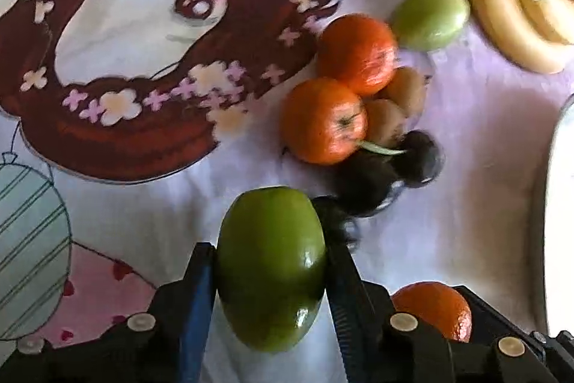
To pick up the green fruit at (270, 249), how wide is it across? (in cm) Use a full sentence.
The estimated width of the green fruit at (270, 249) is 3.4 cm.
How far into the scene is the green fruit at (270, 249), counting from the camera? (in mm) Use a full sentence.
The distance between the lens and the green fruit at (270, 249) is 106 mm.
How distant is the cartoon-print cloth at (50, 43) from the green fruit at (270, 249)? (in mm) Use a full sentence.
The green fruit at (270, 249) and the cartoon-print cloth at (50, 43) are 134 mm apart.
